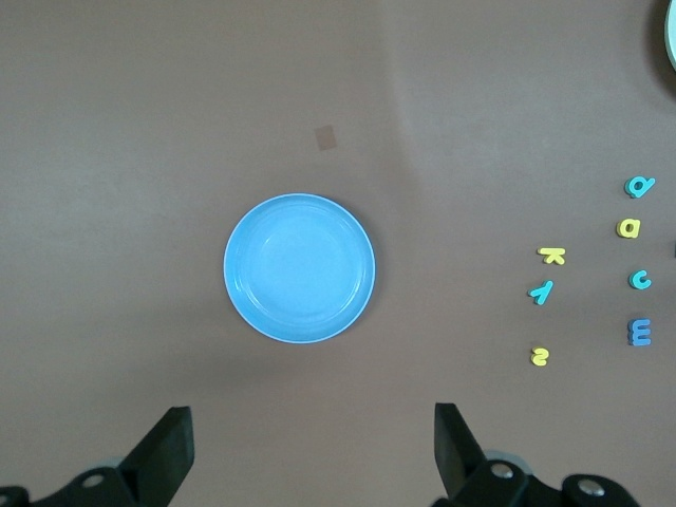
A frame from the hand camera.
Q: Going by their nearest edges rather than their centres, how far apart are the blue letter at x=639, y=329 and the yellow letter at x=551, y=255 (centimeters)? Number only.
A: 12.4
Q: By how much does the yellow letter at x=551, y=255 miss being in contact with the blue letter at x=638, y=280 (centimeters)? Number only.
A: 9.0
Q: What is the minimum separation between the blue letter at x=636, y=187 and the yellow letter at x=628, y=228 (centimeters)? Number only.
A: 2.8
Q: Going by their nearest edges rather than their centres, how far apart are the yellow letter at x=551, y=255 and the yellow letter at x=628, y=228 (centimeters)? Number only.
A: 7.1
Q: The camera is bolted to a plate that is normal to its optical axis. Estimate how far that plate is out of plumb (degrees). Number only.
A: 84
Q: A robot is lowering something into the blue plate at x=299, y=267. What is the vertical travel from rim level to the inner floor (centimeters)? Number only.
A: 1.8
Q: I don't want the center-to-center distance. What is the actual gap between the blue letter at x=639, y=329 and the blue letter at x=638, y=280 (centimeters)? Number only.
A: 4.1
